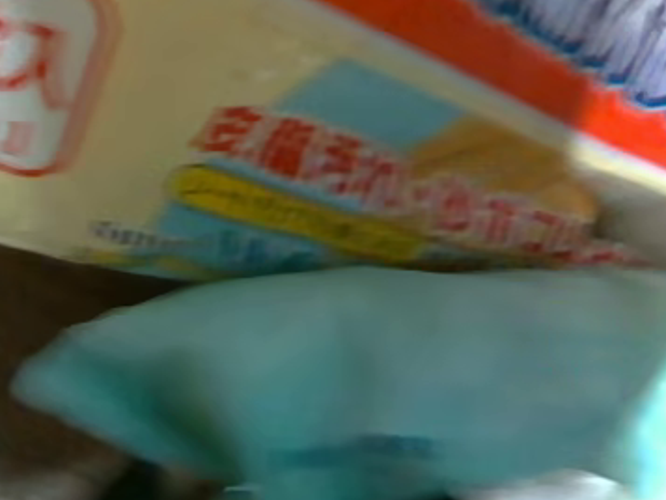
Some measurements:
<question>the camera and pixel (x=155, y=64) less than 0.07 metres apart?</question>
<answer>yes</answer>
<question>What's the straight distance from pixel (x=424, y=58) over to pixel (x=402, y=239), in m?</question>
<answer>0.024</answer>
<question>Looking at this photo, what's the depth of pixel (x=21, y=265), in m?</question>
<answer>0.084</answer>
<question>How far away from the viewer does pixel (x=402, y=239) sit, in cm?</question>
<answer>8.0</answer>
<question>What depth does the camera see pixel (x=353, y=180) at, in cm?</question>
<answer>7.3</answer>
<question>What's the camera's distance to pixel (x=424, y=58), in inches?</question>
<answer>2.7</answer>
